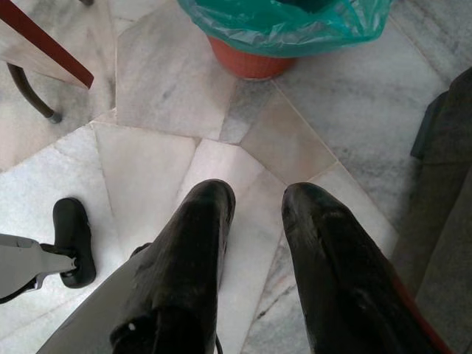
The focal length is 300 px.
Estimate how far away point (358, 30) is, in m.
0.356
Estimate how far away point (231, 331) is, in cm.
62.2
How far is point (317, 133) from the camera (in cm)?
64.0
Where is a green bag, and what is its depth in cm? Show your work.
Position in the image: (284, 29)
Endpoints: (200, 28), (383, 28)
Size in pixels = 383 − 200 = 183 px
Physical size ≈ 22.6 cm
Distance from the camera = focal length × physical size / size in pixels = 300 × 22.6 / 183 = 37.0 cm
